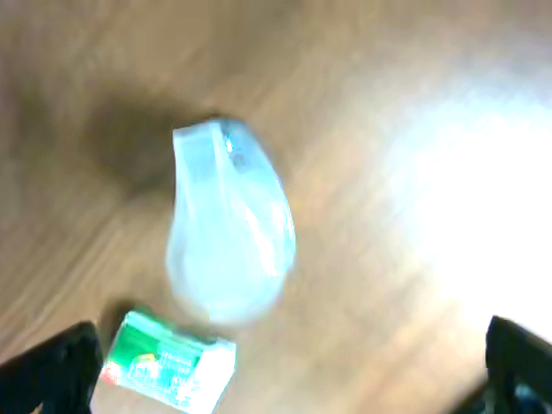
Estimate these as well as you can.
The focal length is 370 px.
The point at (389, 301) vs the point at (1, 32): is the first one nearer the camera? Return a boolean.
false
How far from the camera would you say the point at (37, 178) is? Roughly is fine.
Estimated at 10 inches.
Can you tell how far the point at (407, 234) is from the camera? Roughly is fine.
Maybe 11 inches.
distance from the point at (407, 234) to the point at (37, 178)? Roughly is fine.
They're about 11 inches apart.
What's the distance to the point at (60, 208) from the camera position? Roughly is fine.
Estimated at 11 inches.
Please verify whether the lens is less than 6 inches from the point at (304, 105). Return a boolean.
false
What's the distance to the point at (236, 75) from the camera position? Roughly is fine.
Maybe 10 inches.
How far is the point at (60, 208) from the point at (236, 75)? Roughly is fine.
Just about 6 inches.
